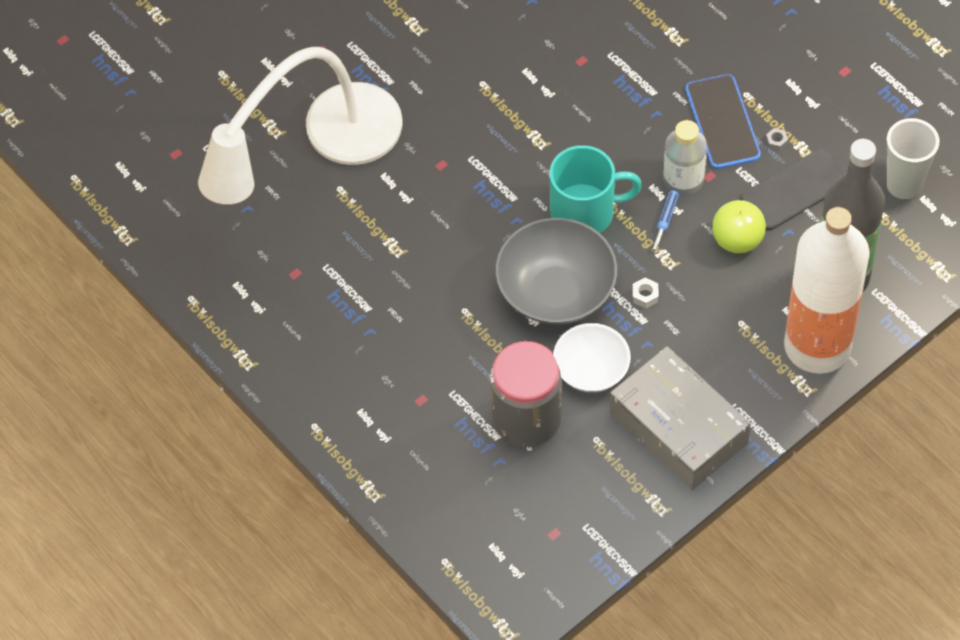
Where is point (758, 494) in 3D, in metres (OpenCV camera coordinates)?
(0.437, 0.274, 4.405)

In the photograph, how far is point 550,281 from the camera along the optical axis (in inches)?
146.86

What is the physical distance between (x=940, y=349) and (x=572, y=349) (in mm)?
1057

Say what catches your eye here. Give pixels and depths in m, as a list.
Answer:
- mug [586, 187]: 3.803 m
- bowl [592, 357]: 3.671 m

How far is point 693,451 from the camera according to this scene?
354.0 cm

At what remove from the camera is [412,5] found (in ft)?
13.02

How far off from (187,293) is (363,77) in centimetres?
41.4

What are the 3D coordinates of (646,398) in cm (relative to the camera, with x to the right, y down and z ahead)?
(21.2, 10.0, 357.9)

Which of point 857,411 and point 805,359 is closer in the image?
point 805,359

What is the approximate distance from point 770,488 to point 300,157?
1.02 metres

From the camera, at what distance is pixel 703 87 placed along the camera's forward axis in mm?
3875

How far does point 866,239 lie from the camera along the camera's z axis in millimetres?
3588

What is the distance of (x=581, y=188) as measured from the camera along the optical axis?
12.475 ft

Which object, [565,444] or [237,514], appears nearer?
[565,444]

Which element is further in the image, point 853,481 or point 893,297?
point 853,481

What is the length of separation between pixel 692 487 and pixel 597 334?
0.25 metres

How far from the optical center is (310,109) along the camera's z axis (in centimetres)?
386.4

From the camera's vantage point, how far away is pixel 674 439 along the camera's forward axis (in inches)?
139.73
